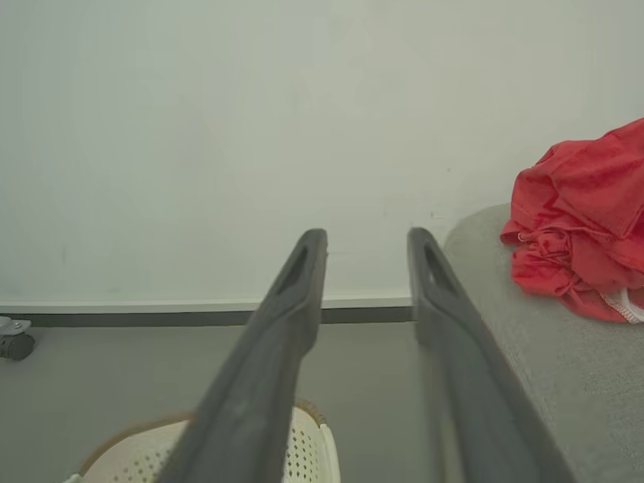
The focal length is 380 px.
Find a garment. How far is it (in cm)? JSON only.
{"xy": [637, 206], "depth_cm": 27.8}
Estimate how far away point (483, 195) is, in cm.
69.7
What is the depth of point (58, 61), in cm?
61.6
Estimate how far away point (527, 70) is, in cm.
60.3
